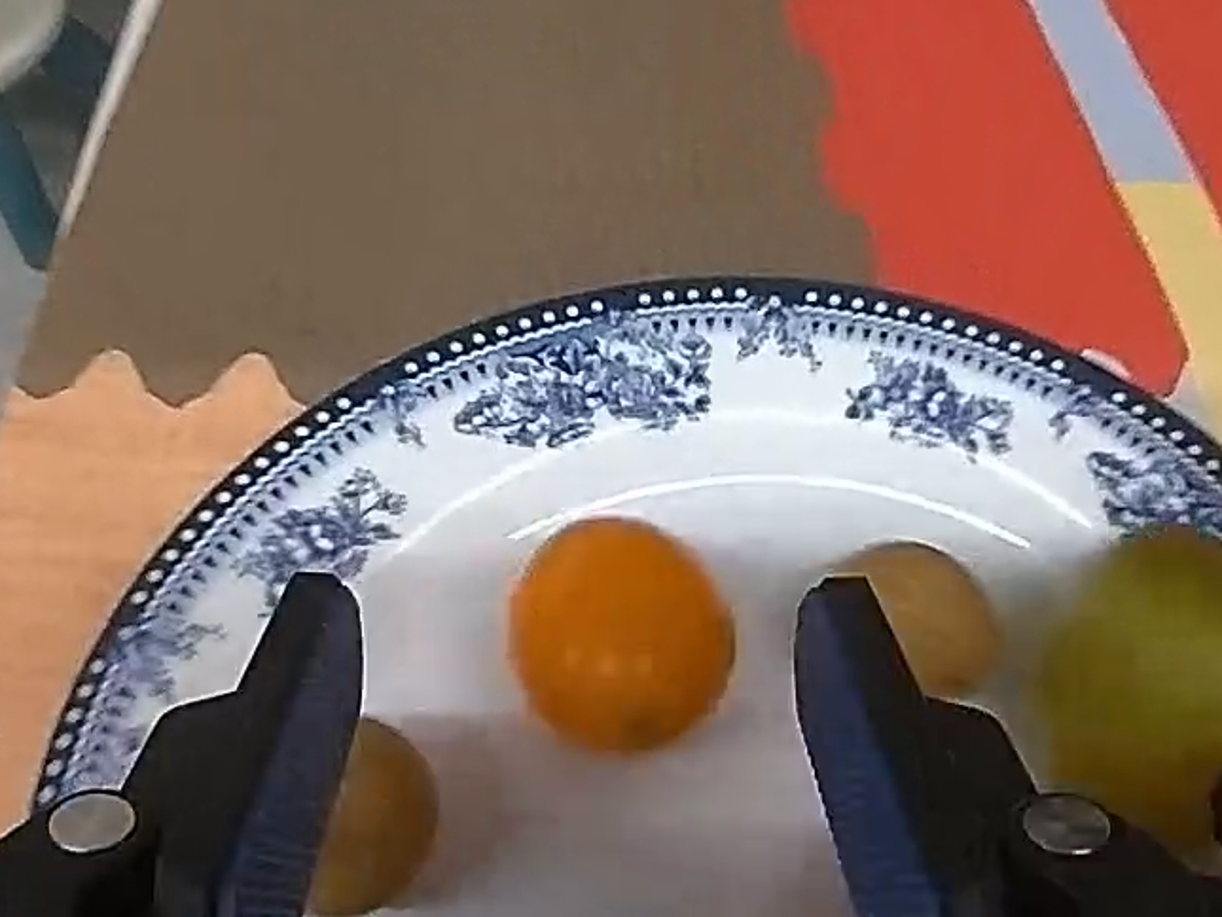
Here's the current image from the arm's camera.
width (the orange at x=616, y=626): 0.031m
